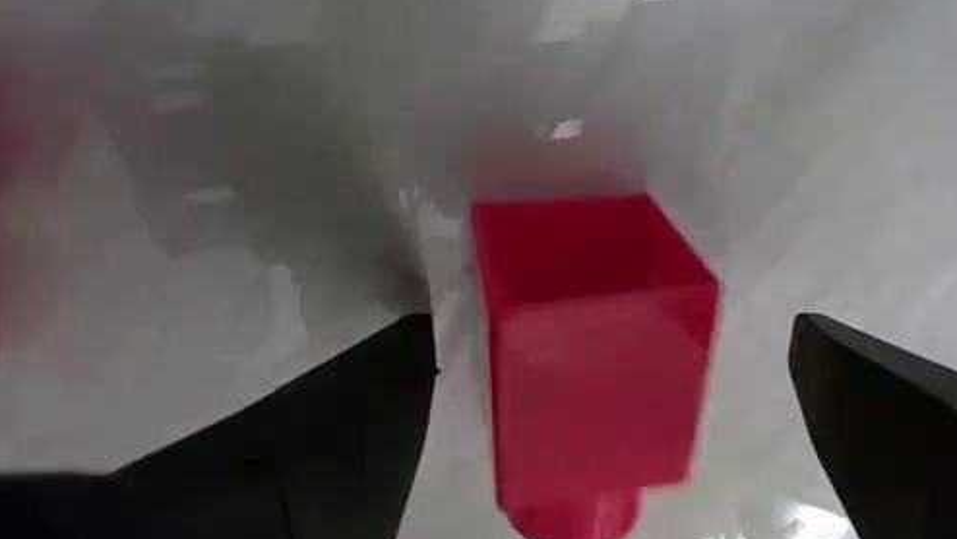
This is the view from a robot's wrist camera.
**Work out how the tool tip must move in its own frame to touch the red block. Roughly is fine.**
Approximately 1cm left, 1cm up and 2cm back.

